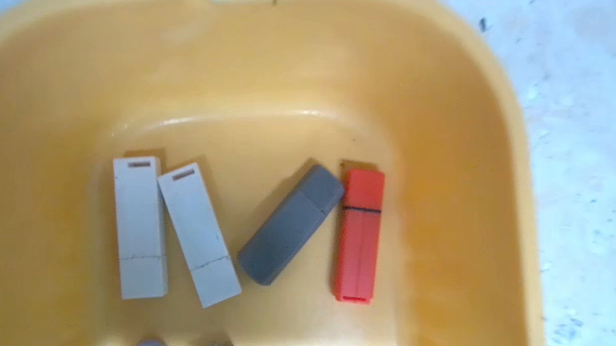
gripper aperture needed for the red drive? Probably around 0.7 inches.
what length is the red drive Around 2.1 inches, longest side.
